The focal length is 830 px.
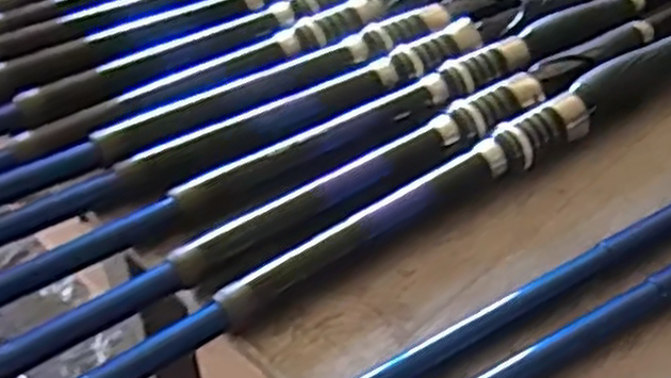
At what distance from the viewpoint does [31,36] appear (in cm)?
53.7

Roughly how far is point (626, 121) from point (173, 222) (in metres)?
0.270

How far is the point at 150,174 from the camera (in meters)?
0.454

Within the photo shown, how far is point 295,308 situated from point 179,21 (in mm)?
236

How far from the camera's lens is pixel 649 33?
0.526m

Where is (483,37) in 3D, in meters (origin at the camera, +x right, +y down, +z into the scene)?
(0.093, -0.096, 0.518)

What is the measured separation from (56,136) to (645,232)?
31.1 cm

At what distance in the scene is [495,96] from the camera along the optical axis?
47.6 centimetres

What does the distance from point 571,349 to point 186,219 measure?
0.646ft

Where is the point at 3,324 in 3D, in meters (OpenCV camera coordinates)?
(-0.451, 0.187, 1.255)

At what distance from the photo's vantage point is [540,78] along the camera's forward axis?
1.611ft

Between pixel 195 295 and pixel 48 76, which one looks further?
pixel 48 76

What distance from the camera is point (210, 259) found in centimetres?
40.4

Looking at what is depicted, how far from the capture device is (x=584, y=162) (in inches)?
18.48

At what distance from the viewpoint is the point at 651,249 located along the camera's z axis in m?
0.401

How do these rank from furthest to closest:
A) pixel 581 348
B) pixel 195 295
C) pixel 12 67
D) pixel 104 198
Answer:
pixel 12 67, pixel 104 198, pixel 195 295, pixel 581 348

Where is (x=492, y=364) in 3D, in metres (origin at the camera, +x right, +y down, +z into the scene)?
(0.069, 0.078, 0.362)

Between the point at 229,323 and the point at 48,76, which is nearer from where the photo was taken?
the point at 229,323

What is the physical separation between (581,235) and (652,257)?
4.0cm

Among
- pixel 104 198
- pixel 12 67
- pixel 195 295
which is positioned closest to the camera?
pixel 195 295

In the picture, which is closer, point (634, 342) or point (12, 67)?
point (634, 342)

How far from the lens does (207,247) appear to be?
403 mm

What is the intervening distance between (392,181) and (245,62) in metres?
0.128
